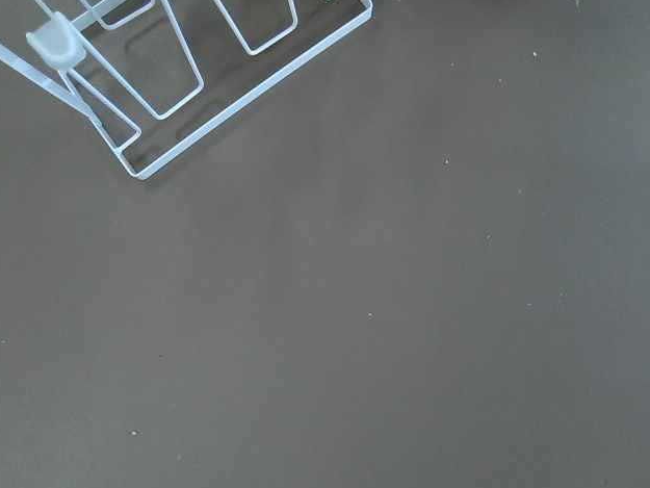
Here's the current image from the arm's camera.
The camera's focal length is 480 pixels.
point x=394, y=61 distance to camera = 38 centimeters
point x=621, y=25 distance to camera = 38 centimeters
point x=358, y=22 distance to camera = 38 centimeters
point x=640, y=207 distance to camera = 37 centimeters
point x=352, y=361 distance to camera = 37 centimeters
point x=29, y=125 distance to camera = 39 centimeters
